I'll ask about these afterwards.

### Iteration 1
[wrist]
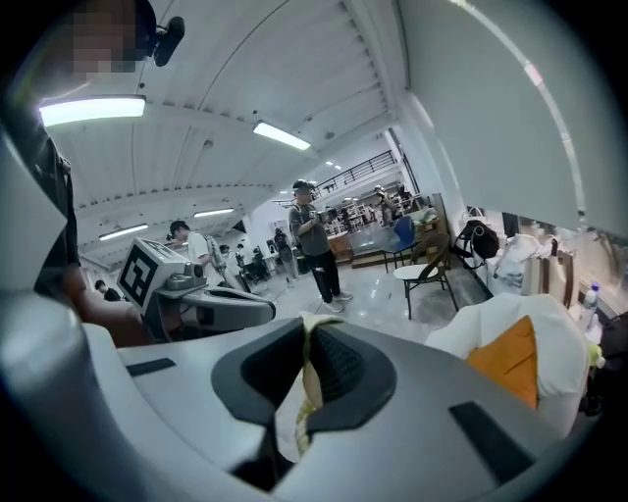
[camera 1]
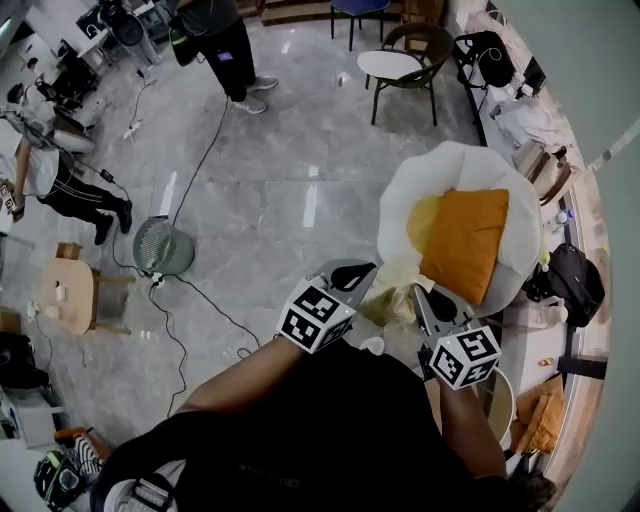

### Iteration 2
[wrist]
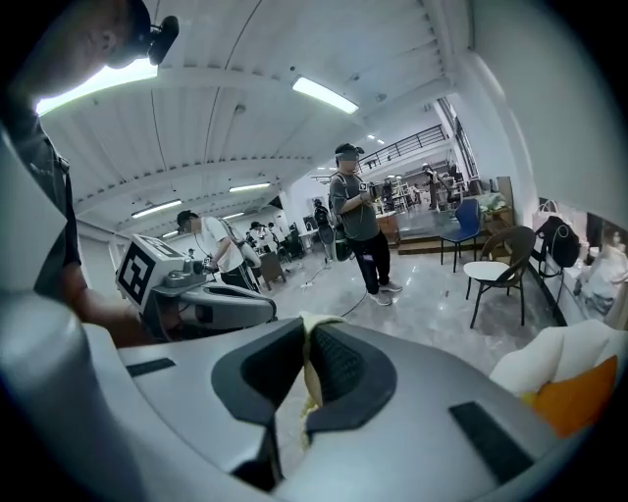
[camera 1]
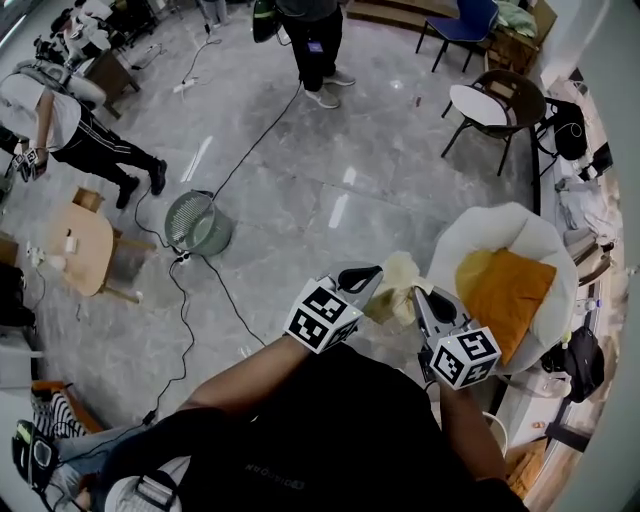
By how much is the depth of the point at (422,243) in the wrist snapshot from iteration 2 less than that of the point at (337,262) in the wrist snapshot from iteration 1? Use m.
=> 1.37
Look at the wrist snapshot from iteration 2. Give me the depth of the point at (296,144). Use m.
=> 3.06
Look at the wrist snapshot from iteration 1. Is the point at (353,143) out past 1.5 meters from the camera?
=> yes
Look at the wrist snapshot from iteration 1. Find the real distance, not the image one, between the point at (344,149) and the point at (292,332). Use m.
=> 3.89
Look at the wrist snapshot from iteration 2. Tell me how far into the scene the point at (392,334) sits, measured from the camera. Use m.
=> 1.08
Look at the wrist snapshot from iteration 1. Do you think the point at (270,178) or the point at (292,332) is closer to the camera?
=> point at (292,332)
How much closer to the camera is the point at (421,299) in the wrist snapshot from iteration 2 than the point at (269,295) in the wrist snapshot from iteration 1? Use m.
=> 2.02
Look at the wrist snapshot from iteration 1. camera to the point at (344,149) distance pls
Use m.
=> 3.08
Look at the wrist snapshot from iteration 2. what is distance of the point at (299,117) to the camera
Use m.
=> 2.14
